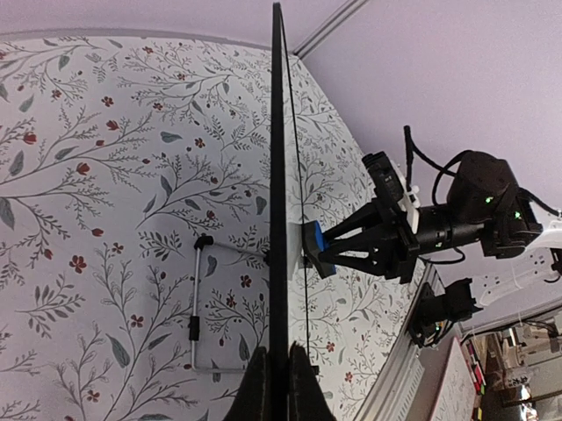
- which nearer the spot at pixel x=41, y=363 vs the spot at pixel x=131, y=181: spot at pixel x=41, y=363
- the spot at pixel x=212, y=332 z distance from camera (mm): 300
- depth of the spot at pixel x=226, y=159 (mm): 426
- camera-to-spot at pixel x=480, y=387 distance (mm): 717
- distance camera to the spot at pixel x=93, y=48 (mm): 339
- depth reading for the spot at pixel x=513, y=335 (mm): 1055
